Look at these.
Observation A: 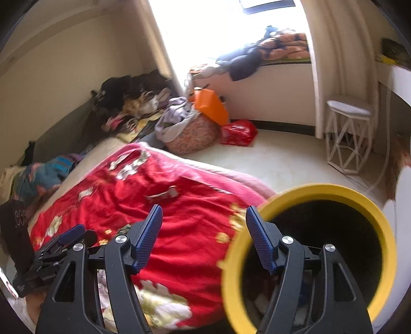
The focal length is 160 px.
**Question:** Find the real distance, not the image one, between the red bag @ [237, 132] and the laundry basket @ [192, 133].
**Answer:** 1.4 feet

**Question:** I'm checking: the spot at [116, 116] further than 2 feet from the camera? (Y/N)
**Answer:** Y

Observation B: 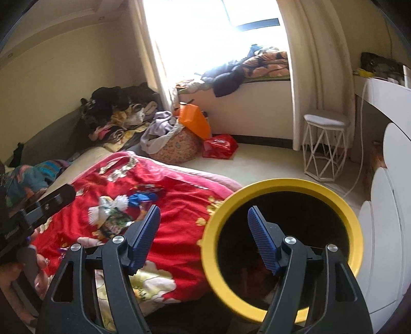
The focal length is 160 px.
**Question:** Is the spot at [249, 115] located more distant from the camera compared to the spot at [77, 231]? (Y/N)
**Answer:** Y

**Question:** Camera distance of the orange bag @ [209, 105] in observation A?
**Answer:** 4.6 feet

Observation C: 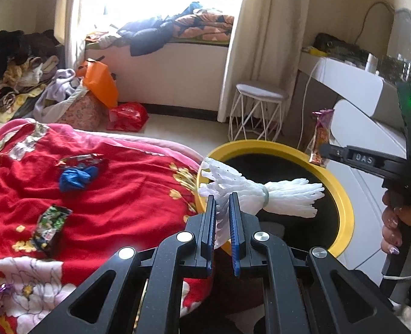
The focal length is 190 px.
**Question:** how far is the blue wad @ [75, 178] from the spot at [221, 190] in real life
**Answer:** 0.7 feet

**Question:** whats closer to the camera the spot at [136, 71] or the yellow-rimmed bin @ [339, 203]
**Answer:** the yellow-rimmed bin @ [339, 203]

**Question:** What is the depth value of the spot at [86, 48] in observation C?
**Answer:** 4.1 feet

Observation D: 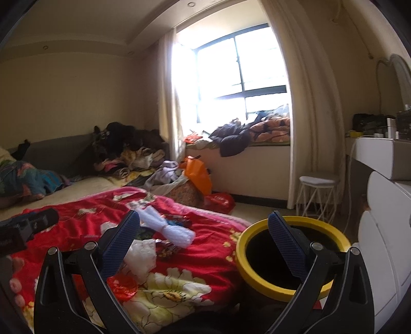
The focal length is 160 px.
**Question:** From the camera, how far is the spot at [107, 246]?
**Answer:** 0.2 feet

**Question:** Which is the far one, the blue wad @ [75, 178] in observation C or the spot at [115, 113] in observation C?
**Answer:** the spot at [115, 113] in observation C

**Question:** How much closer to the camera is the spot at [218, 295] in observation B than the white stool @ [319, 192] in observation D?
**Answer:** 2.4 feet

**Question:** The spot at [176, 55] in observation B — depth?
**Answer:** 5.6 feet

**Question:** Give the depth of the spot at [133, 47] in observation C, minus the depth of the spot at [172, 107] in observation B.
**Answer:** -2.1 feet

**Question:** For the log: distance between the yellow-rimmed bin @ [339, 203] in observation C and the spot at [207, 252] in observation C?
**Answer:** 1.0 feet

